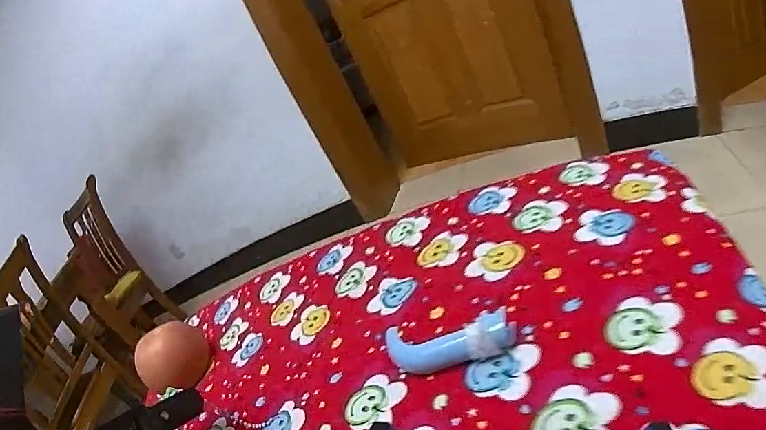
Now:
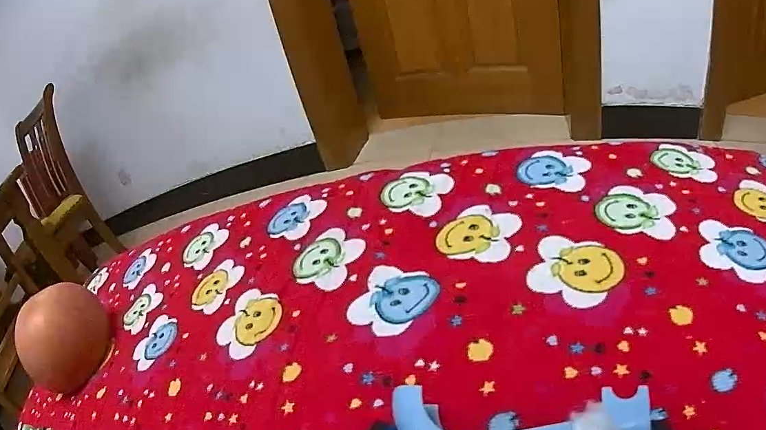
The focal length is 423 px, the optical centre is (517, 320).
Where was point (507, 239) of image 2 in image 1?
[457, 250]
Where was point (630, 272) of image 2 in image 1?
[527, 255]
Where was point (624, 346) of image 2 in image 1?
[514, 296]
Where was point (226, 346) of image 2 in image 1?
[297, 339]
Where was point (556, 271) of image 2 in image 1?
[482, 263]
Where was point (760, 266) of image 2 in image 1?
[618, 233]
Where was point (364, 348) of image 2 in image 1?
[376, 322]
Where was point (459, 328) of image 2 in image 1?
[426, 303]
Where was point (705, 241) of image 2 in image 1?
[581, 226]
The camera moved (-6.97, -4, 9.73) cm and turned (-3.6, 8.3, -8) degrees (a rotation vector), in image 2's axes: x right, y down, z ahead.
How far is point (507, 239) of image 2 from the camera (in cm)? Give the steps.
In image 1: (457, 250)
Lens distortion: small
Corrected for the turn = (457, 250) rotated by (3.6, -8.3, 8) degrees = (405, 207)
Parallax in x = 405 - 507 = -102 px
Pixels from centre = 405 - 517 = -112 px
Depth = (focal length × move right - pixels from centre × move ahead) / parallax = (423 × (-6.97) - (-112) × 9.73) / (-102) = (-2948.31 - (-1089.76)) / (-102) = -1858.55 / (-102) = 18.2 cm
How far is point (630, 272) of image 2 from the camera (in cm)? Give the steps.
In image 1: (527, 255)
Lens distortion: small
Corrected for the turn = (527, 255) rotated by (3.6, -8.3, 8) degrees = (476, 225)
Parallax in x = 476 - 630 = -154 px
Pixels from centre = 476 - 517 = -41 px
Depth = (focal length × move right - pixels from centre × move ahead) / parallax = (423 × (-6.97) - (-41) × 9.73) / (-154) = (-2948.31 - (-398.93)) / (-154) = -2549.38 / (-154) = 16.6 cm
